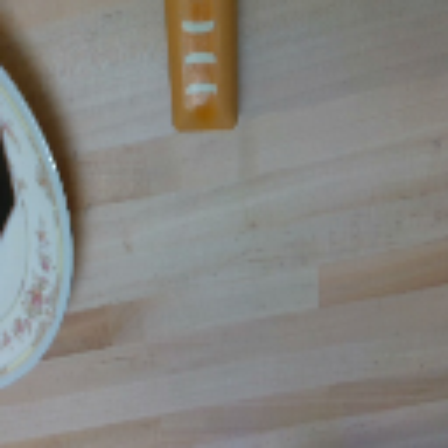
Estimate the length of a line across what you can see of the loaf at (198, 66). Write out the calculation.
Real size ≈ 4.6 cm
Edge pixels: (169, 66), (236, 66)
Apparent size = 236 - 169 = 67 px
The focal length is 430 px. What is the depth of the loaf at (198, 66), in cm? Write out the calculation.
Depth = focal length × real size / apparent size = 430 × 4.6 / 67 = 29.5 cm
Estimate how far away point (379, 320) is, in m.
0.41
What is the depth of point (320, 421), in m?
0.46
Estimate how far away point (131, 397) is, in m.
0.44
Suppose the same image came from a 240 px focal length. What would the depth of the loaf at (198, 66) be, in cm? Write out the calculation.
Depth = focal length × real size / apparent size = 240 × 4.6 / 67 = 16.5 cm
